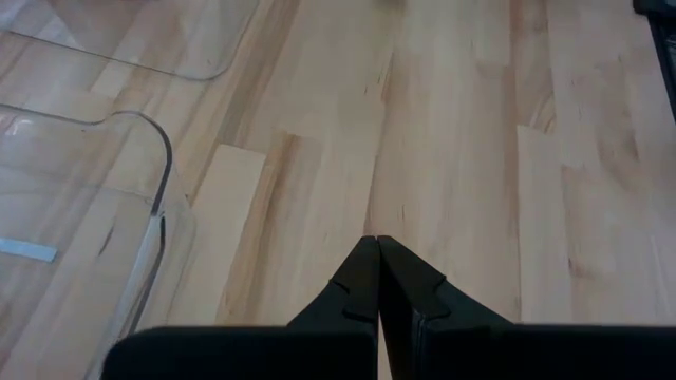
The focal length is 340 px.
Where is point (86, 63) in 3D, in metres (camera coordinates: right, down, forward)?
(-0.225, -0.115, 0.300)

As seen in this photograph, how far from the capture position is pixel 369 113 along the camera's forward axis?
0.328m

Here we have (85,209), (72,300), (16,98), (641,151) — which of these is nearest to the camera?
(72,300)

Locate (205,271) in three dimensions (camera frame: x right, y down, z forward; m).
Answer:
(-0.099, 0.057, 0.249)

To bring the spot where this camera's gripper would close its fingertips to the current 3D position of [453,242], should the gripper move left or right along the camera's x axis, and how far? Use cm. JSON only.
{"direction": "right", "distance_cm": 8.6}

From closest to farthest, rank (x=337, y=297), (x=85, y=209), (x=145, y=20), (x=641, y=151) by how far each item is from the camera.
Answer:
(x=337, y=297) < (x=85, y=209) < (x=145, y=20) < (x=641, y=151)

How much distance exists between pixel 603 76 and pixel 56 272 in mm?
572

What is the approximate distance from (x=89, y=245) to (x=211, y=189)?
0.093m

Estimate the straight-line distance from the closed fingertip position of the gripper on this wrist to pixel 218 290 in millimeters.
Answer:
176

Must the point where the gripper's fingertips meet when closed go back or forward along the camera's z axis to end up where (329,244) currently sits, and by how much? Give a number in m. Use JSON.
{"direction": "forward", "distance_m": 0.163}

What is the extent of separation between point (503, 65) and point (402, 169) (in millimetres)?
191

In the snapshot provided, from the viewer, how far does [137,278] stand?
0.241 metres

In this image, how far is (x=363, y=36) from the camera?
0.367m

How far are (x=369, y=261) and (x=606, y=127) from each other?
1.363ft

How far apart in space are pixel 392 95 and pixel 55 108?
29.5cm

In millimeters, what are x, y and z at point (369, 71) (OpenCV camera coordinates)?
(29, -125, 348)

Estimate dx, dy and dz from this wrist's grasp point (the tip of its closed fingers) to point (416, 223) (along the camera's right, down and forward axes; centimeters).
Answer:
(5.5, 0.6, 18.2)

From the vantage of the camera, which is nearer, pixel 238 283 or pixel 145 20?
pixel 238 283

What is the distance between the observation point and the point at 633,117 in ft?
1.260

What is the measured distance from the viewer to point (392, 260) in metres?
0.084

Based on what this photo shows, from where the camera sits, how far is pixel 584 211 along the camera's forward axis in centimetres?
32.3

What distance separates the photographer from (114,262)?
242mm

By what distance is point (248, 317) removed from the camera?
243mm

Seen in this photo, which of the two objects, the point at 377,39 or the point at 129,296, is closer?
the point at 129,296

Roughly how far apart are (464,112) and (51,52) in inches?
15.23

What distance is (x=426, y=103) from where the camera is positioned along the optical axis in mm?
344

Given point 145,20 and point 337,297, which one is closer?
point 337,297
